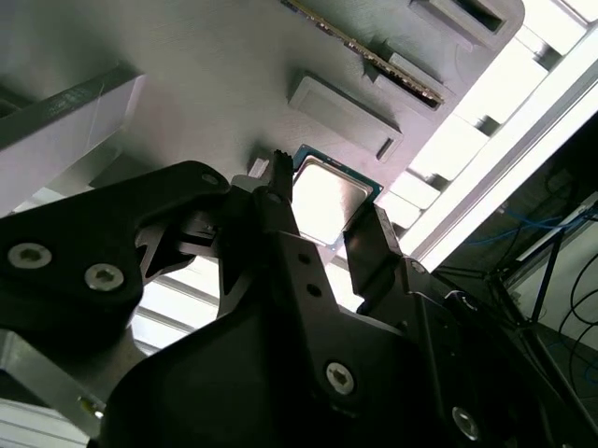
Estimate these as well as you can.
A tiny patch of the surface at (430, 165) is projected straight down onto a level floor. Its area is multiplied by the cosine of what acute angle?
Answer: 0 deg.
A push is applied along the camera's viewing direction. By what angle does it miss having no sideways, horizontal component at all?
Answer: 36 deg.
